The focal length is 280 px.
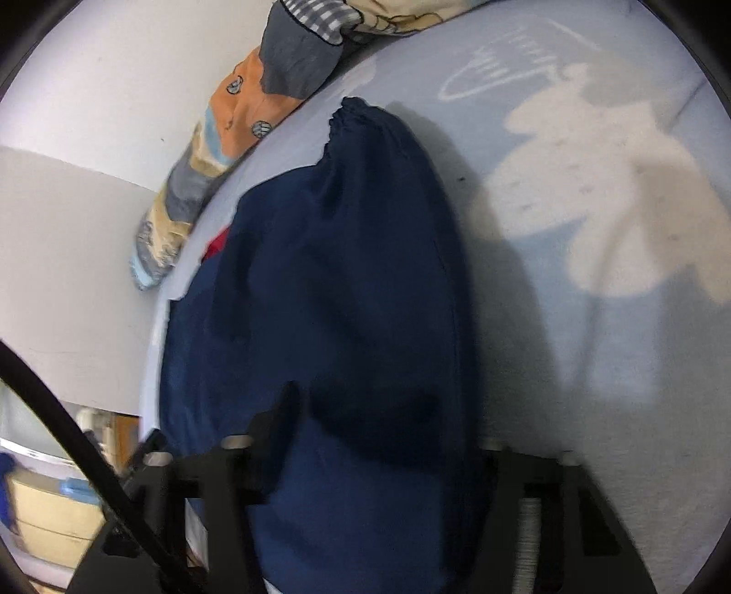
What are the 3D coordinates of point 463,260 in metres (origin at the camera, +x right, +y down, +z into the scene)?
(0.037, -0.019, 0.095)

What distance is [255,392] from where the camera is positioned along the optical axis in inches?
6.05

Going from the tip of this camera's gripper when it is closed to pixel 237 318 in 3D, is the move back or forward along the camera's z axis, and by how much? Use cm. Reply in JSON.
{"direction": "forward", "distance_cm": 5.7}

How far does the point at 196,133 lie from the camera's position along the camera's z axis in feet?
1.40

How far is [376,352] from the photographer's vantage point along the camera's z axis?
114 millimetres

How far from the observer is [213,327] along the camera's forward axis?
0.19 metres

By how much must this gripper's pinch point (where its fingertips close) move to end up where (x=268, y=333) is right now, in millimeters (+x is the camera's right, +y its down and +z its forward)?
(-56, -25, 33)

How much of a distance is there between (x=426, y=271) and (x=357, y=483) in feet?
0.29

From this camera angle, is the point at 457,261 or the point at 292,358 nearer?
the point at 457,261

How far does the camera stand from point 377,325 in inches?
4.65

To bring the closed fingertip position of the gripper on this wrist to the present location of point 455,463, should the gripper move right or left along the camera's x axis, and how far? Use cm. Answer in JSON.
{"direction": "right", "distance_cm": 2.9}

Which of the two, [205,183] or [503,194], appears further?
[205,183]

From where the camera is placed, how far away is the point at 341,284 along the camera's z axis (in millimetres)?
138

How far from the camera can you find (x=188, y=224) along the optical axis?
63.7cm

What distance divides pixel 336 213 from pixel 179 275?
65.8 centimetres

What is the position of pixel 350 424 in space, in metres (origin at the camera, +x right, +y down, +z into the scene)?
(-0.004, 0.045, 0.109)

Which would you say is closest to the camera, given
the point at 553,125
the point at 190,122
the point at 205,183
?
the point at 553,125

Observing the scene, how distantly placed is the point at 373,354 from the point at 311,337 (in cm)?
3.6

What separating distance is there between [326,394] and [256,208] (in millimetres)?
166

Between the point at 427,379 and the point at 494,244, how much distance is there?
55 millimetres

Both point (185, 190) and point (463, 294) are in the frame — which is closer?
point (463, 294)

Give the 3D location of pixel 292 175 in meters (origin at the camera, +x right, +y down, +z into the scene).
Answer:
(-0.053, -0.108, 0.193)

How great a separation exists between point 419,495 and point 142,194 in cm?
157.3

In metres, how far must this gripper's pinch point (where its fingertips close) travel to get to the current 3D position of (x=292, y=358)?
0.04

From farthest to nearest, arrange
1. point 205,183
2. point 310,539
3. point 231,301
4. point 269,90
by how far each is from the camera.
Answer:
point 205,183 → point 269,90 → point 231,301 → point 310,539

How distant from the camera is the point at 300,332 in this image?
0.14 metres

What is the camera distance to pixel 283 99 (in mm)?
311
